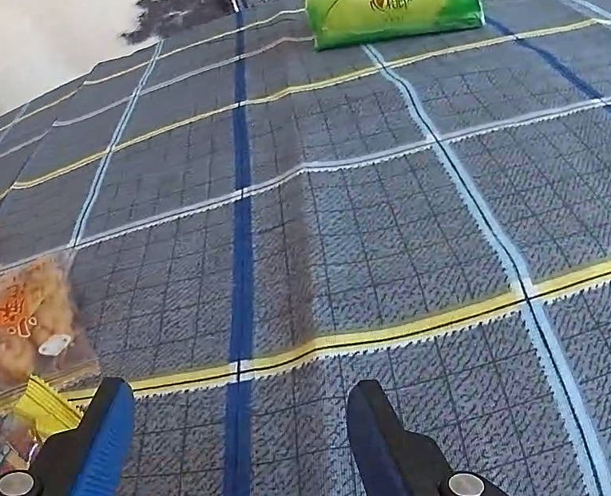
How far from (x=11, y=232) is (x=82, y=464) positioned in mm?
286

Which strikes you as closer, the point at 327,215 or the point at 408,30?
the point at 327,215

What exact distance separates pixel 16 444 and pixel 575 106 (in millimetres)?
306

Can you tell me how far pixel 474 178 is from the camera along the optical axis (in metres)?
0.21

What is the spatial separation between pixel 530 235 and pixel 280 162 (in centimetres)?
13.8

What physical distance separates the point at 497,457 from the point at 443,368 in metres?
0.04

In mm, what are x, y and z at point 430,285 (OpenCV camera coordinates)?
(46, 13, 175)

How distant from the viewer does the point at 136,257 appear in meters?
0.24

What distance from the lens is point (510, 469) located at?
119 millimetres

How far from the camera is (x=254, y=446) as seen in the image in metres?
0.14

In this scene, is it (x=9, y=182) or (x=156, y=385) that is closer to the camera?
(x=156, y=385)

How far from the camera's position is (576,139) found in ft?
0.70

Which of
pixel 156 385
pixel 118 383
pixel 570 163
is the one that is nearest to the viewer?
pixel 118 383

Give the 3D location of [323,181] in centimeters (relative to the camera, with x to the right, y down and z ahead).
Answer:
(0.9, -3.2, 23.8)

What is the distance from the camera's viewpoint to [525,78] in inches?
10.53

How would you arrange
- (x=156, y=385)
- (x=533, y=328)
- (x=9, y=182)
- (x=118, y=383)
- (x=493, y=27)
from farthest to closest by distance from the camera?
(x=9, y=182), (x=493, y=27), (x=156, y=385), (x=533, y=328), (x=118, y=383)

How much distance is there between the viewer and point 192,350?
0.18 m

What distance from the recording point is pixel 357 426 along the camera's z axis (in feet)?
0.34

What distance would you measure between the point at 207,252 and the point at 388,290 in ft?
0.29

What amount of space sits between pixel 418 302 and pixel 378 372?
3.1cm

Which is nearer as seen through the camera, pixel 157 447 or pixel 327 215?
pixel 157 447

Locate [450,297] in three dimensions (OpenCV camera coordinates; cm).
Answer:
(5.2, 1.7, 16.9)

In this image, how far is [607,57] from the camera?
0.27 m
